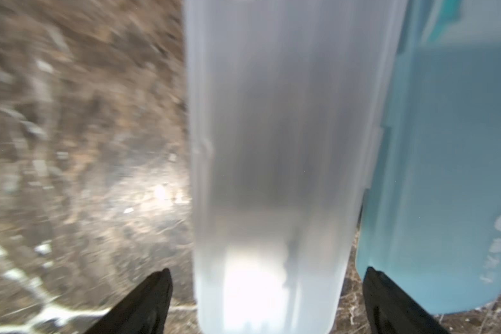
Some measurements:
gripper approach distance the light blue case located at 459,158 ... 2.3 cm
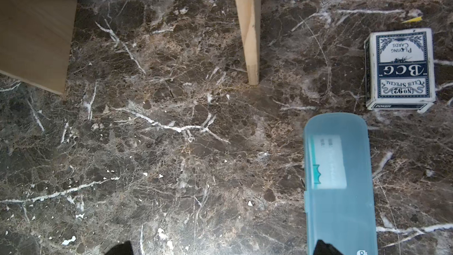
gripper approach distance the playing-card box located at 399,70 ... 19.0 cm
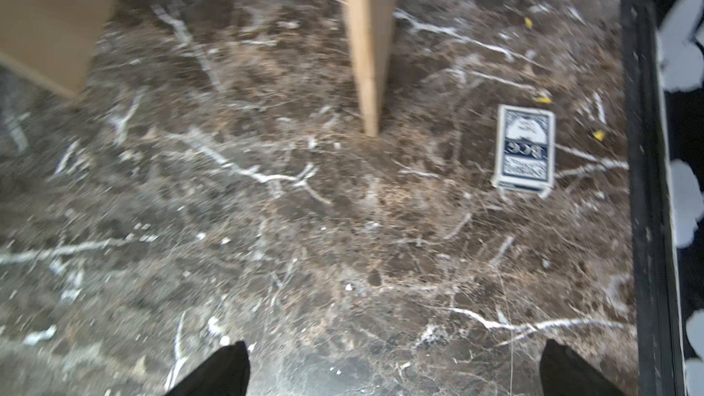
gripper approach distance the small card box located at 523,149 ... 27.6 cm
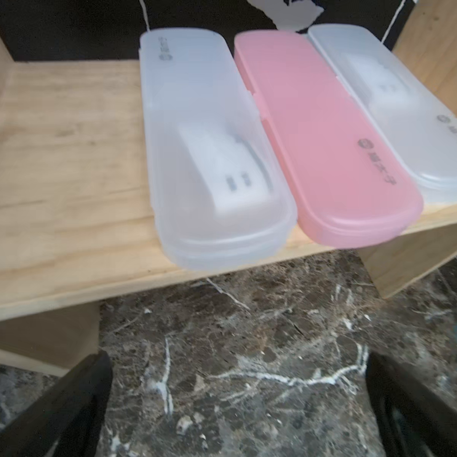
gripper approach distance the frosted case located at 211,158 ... 8.2 cm
